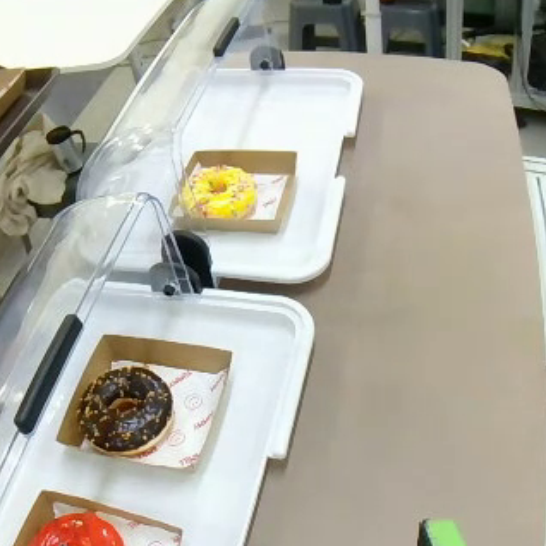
Prompt: Measured against the red donut at [95, 543], does the yellow donut at [220, 191] sit left or right in the frame?
Response: right

Prompt: To get to the chocolate donut at [126, 409] in this view, which way must the yellow donut at [220, 191] slide, left or right?
Response: left

Prompt: If the robot picked up the red donut at [95, 543] and set it down at the yellow donut at [220, 191], would the object move farther from the camera or closer to the camera?
Response: farther

Prompt: Say whether the red donut at [95, 543] appears up or down from the yellow donut at [220, 191] in the image.
Response: down

